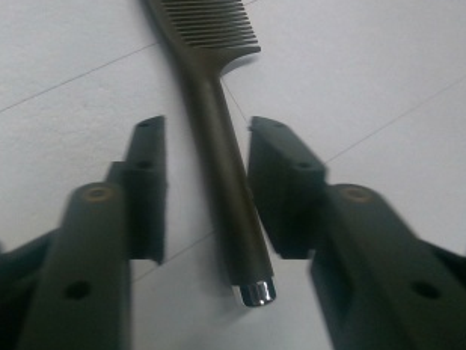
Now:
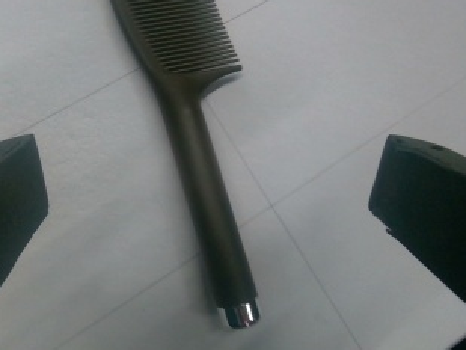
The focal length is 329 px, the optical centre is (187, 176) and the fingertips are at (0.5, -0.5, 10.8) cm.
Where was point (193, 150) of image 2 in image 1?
[212, 125]
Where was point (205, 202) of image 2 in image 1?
[224, 177]
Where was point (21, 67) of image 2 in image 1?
[35, 31]
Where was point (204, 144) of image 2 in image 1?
[223, 120]
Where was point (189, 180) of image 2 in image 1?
[207, 155]
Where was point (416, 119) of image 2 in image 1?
[421, 113]
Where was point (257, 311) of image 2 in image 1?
[273, 290]
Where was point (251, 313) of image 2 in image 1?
[267, 291]
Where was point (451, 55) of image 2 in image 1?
[452, 54]
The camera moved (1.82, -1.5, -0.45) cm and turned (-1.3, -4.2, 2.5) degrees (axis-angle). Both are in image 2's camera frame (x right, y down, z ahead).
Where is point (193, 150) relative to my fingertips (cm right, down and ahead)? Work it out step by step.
In image 1: (212, 125)
Lens distortion: small
Without the rotation = (212, 125) rotated by (1.3, 4.2, -2.5) degrees = (234, 115)
Disparity in x = 234 - 193 = 41 px
Pixels from centre = 234 - 187 = 47 px
Depth = (focal length * move right - pixels from centre * move ahead) / disparity = (329 * 1.82 - 47 * (-0.45)) / 41 = (598.78 - (-21.15)) / 41 = 619.93 / 41 = 15.1 cm
Right of the camera = (x - centre x) * depth / focal length = (193 - 187) * 15.1 / 329 = 0.3 cm
Down from the camera = (y - centre y) * depth / focal length = (150 - 176) * 15.1 / 329 = -1.2 cm
From the fingertips = (right, down, depth) - fingertips = (0.3, -1.2, 15.1) - (0.5, -0.5, 10.8) = (-0.2, -0.7, 4.3) cm
Would closing now pinch that exact spot? no
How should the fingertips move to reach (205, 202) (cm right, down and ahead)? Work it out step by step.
In image 1: (224, 177)
Lens distortion: small
Without the rotation = (224, 177) rotated by (1.3, 4.2, -2.5) degrees = (249, 167)
Disparity in x = 249 - 205 = 44 px
Pixels from centre = 249 - 187 = 62 px
Depth = (focal length * move right - pixels from centre * move ahead) / disparity = (329 * 1.82 - 62 * (-0.45)) / 44 = (598.78 - (-27.9)) / 44 = 626.68 / 44 = 14.2 cm
Right of the camera = (x - centre x) * depth / focal length = (205 - 187) * 14.2 / 329 = 0.8 cm
Down from the camera = (y - centre y) * depth / focal length = (202 - 176) * 14.2 / 329 = 1.1 cm
From the fingertips = (right, down, depth) - fingertips = (0.8, 1.1, 14.2) - (0.5, -0.5, 10.8) = (0.3, 1.6, 3.4) cm
Would closing now pinch that exact spot? no
